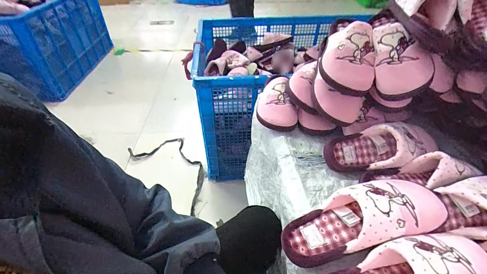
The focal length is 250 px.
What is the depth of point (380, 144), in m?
0.463
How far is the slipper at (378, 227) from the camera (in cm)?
37.2
